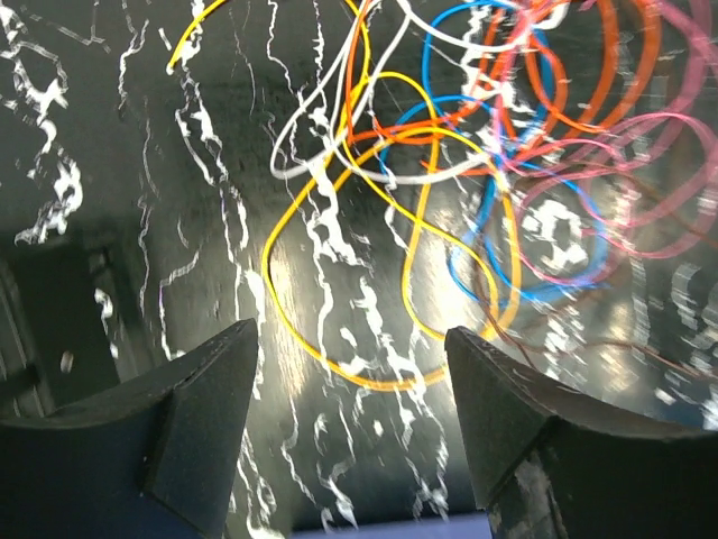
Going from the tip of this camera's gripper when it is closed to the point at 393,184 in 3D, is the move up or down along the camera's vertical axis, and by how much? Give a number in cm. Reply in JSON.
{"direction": "up", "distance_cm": 7.1}

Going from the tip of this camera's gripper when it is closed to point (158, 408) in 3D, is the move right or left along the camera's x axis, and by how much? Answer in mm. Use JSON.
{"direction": "left", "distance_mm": 31}

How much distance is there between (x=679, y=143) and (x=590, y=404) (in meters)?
0.237

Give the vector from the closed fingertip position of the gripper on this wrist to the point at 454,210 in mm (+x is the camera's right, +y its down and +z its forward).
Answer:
(57, -56, 107)

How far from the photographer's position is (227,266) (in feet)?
0.877

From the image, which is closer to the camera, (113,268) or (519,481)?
(519,481)

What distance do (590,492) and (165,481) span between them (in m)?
0.067

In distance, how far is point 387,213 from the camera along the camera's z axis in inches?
10.14

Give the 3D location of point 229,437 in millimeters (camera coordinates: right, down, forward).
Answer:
(-34, 42, 112)

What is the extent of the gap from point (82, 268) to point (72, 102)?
0.094m

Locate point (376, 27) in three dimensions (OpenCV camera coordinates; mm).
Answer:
(8, -132, 233)

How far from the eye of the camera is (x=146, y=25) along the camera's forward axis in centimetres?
23.4

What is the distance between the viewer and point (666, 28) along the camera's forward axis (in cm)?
23.1

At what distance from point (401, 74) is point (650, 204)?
163 mm

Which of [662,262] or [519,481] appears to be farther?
[662,262]

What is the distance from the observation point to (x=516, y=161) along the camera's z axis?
24.9 cm

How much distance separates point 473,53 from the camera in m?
0.235

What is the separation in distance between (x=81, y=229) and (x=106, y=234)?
0.015 m

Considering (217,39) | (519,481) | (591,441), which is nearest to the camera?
(591,441)

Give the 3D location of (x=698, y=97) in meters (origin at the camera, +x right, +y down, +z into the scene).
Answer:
(0.186, -0.097, 0.239)

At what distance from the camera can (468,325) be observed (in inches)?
10.79

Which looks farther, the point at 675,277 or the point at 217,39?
the point at 675,277

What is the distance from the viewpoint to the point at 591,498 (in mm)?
62

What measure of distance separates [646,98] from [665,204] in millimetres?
62

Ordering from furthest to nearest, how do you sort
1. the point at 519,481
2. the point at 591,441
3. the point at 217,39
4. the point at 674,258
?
1. the point at 674,258
2. the point at 217,39
3. the point at 519,481
4. the point at 591,441

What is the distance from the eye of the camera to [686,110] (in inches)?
9.47

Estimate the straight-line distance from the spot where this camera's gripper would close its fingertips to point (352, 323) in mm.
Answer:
127
